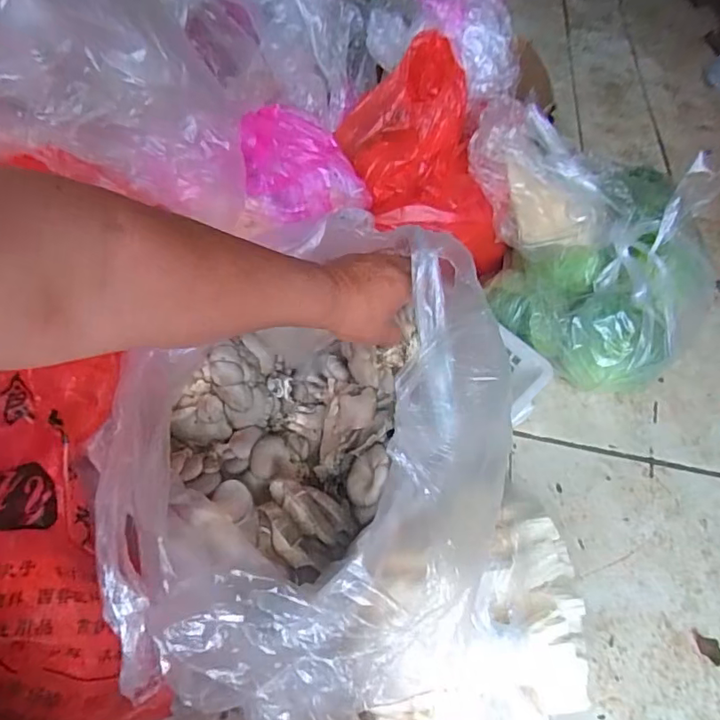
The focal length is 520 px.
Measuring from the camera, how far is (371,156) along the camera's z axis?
0.811m

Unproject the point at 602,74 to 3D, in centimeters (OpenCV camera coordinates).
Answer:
(70.4, -83.1, 150.9)

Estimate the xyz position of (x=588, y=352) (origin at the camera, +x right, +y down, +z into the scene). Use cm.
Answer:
(32.2, -1.1, 72.9)

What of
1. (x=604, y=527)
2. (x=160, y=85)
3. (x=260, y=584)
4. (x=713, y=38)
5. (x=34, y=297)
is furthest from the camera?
(x=713, y=38)

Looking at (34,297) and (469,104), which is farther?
(469,104)

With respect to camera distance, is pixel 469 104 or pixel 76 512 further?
pixel 469 104

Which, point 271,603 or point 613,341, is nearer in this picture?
point 271,603

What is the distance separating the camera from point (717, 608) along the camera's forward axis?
0.642 metres

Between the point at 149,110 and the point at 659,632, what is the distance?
771 millimetres

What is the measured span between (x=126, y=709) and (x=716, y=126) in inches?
63.00

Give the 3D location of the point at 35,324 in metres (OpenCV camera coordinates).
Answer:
(-0.151, -0.016, 0.241)

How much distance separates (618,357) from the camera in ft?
2.356

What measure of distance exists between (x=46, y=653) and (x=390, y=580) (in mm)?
274

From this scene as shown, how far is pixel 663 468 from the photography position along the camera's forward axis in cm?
74.7

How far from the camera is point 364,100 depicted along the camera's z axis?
0.847 m

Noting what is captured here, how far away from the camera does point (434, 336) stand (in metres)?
0.404

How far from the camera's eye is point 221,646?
1.120ft

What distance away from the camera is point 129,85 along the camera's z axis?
1.270 ft

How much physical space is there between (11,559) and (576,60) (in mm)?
1824

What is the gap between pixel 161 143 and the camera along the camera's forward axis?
0.433 meters

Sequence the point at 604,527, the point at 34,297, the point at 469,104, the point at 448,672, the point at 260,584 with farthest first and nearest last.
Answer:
1. the point at 469,104
2. the point at 604,527
3. the point at 448,672
4. the point at 260,584
5. the point at 34,297

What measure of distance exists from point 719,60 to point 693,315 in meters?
1.191

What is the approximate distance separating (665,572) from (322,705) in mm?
508
